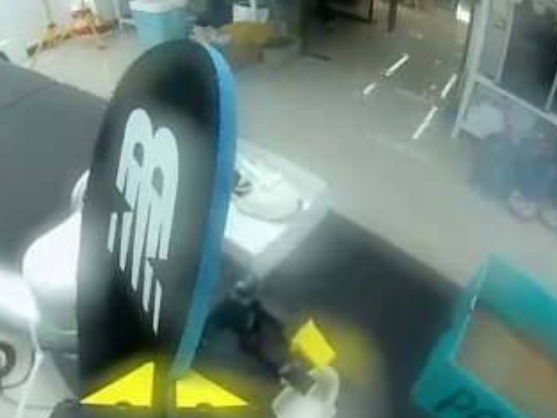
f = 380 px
> The surface at (57, 63) is how far from the camera, in m? Number only.
3.59
> Estimate the true distance between the surface at (43, 40) and the surface at (333, 192). Report lengths in m. Number only.
4.09
> which one is more distant the surface at (96, 15) or the surface at (310, 134)
surface at (96, 15)
> What depth would a depth sensor at the camera report for the surface at (410, 31), in m? Number only.
4.97
> The surface at (333, 192) — depth, in m? Number only.
2.21
